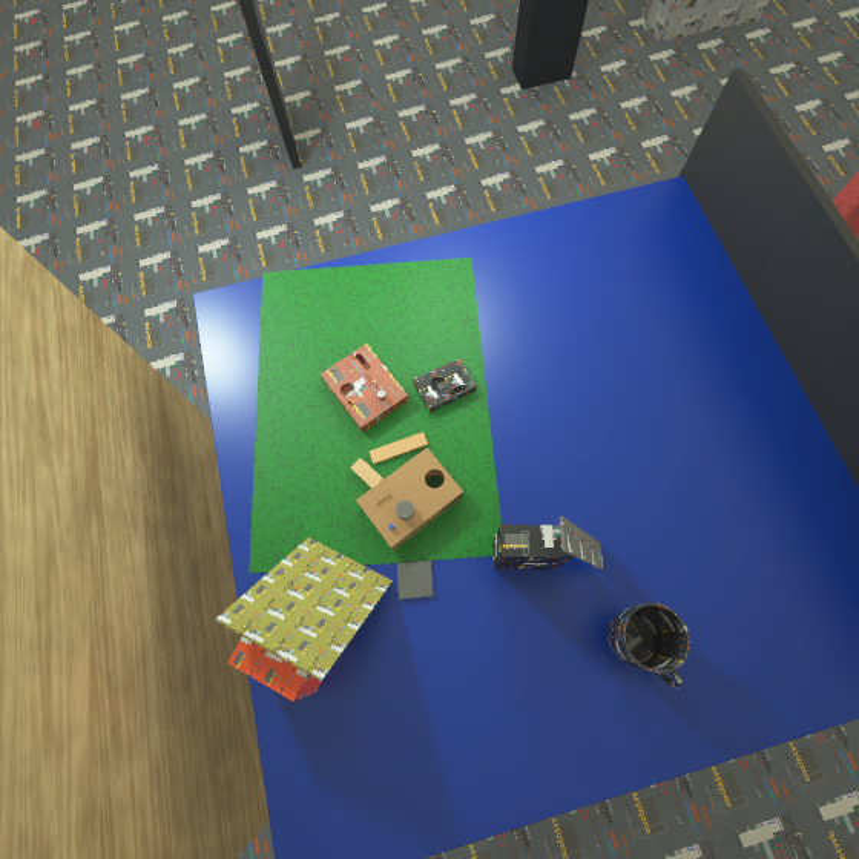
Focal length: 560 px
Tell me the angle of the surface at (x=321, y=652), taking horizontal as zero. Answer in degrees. 51°
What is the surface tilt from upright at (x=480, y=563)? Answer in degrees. 88°
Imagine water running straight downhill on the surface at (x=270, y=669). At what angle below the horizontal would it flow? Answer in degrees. 0°
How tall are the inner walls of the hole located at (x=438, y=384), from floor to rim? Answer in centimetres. 1.2cm
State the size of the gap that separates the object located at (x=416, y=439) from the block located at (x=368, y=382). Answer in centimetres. 4.2cm
